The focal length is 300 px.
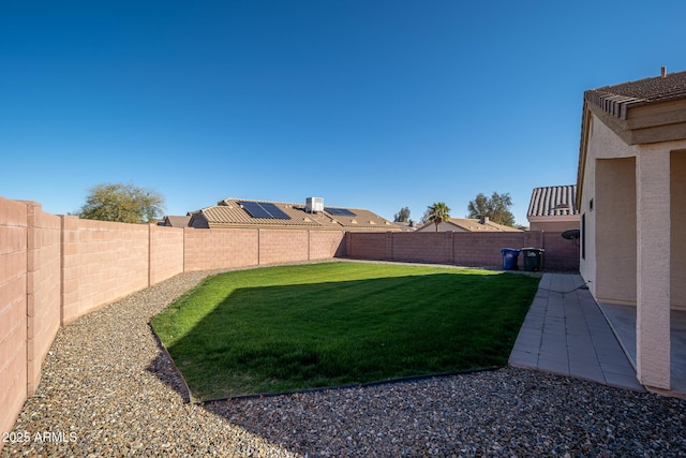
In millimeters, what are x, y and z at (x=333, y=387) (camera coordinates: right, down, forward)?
(-99, 1717, 3203)

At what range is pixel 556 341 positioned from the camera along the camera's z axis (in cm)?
461

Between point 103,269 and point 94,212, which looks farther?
point 94,212

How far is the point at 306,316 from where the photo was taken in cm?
597

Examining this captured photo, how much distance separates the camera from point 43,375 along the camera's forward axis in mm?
3441

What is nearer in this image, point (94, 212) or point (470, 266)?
point (470, 266)

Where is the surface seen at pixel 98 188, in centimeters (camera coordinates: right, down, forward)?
(-2289, -381, 2766)

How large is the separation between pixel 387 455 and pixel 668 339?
315 cm

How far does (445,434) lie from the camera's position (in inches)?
95.0

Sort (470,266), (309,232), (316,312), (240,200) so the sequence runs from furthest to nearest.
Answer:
(240,200) > (309,232) > (470,266) > (316,312)

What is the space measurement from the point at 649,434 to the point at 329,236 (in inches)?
721

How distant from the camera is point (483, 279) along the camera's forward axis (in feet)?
35.1

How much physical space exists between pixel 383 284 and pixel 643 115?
24.9ft

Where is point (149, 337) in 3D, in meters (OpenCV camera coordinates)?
(-3.26, 1.82, 4.99)

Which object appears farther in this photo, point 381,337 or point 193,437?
point 381,337

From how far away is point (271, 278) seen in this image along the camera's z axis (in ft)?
38.3

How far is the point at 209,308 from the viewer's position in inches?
271

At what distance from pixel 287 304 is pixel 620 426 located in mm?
5918

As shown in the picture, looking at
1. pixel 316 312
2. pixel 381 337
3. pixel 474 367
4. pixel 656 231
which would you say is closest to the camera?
pixel 656 231

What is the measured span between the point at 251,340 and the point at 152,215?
3329 centimetres

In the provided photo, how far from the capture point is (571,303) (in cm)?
713

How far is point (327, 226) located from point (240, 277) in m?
15.9

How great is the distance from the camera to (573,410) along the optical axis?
2.76 meters
